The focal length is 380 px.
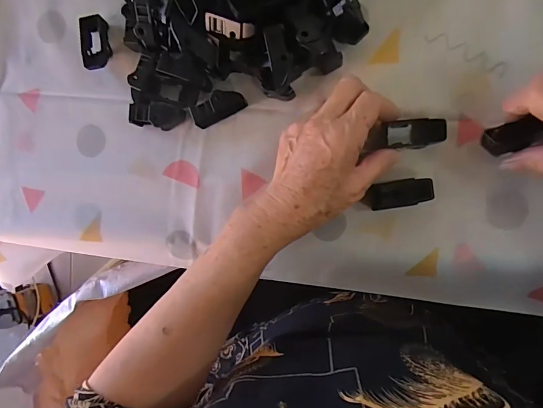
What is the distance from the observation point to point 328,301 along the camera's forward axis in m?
0.395

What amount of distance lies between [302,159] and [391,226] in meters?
0.107

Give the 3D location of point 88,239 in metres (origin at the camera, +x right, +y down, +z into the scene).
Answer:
(-0.184, 0.036, 0.373)

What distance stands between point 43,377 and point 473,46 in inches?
27.49

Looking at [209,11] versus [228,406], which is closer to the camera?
[228,406]

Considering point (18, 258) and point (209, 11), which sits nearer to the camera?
point (209, 11)

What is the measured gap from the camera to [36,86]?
1.266 ft

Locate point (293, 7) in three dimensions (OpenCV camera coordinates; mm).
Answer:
(18, -158, 314)

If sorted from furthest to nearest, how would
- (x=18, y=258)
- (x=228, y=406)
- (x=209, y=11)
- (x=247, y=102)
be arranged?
(x=18, y=258), (x=247, y=102), (x=209, y=11), (x=228, y=406)

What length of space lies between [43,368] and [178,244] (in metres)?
0.391

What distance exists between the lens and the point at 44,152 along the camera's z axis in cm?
38.6

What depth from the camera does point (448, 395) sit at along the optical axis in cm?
25.3

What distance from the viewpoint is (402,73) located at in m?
0.335

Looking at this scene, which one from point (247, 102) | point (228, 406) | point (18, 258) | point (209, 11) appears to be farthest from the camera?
point (18, 258)

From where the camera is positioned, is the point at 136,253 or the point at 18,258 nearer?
the point at 136,253

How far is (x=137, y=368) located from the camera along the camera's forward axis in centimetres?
27.5

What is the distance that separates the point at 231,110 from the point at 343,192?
12.9 centimetres

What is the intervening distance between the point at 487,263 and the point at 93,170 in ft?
1.242

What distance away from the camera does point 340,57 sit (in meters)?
0.329

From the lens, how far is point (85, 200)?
1.248 feet

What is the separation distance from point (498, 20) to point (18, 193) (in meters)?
0.475

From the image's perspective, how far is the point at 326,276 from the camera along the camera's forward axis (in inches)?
13.95

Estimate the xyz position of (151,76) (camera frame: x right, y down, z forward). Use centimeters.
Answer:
(-11.2, -11.8, 35.6)
